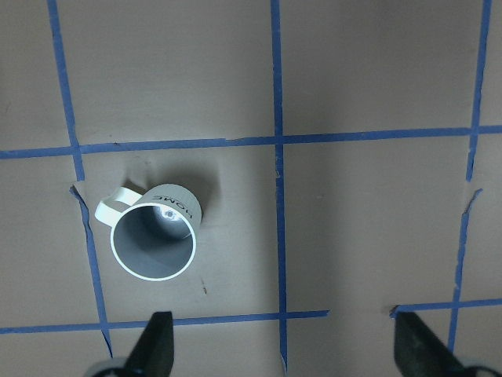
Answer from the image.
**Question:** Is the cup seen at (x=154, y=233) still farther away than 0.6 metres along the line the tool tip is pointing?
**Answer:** No

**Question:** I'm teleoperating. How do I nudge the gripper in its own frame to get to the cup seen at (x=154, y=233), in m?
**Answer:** Left: 0.14 metres, down: 0.03 metres, forward: 0.29 metres

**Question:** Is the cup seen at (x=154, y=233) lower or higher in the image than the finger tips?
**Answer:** Higher

